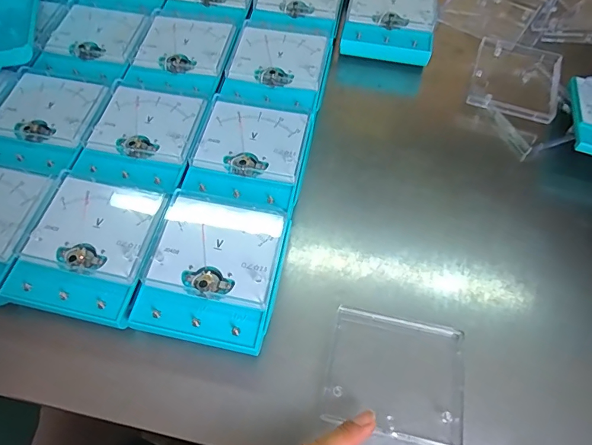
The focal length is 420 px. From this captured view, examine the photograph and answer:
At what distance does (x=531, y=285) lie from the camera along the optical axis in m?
0.359

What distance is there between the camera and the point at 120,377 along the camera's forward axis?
1.037 ft

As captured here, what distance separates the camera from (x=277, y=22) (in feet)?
1.543

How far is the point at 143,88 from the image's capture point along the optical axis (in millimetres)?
414

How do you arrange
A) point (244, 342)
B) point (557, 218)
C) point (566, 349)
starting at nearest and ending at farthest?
point (244, 342) → point (566, 349) → point (557, 218)

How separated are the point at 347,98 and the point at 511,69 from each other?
0.617 ft

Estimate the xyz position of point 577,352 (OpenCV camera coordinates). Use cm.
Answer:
(21.6, 10.0, 33.4)

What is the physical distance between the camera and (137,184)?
14.34 inches

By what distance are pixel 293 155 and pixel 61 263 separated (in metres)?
0.210

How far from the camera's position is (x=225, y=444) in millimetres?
291

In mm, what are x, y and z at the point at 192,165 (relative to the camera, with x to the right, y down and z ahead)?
(-93, -51, 372)

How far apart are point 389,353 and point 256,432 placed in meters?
0.114

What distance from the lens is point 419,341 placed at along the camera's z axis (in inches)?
13.02

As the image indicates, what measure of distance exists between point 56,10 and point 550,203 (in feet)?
1.843

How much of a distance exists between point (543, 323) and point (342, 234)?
0.173 metres

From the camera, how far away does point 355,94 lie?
46.1cm

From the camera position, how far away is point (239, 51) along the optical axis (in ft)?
1.447

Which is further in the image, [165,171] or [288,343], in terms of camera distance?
[165,171]

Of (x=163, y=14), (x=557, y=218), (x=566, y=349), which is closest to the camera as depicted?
(x=566, y=349)

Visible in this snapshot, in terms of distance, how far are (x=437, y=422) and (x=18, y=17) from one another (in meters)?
0.550

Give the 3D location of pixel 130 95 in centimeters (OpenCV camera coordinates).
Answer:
(-16.4, -12.5, 40.6)

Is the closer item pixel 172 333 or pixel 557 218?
pixel 172 333
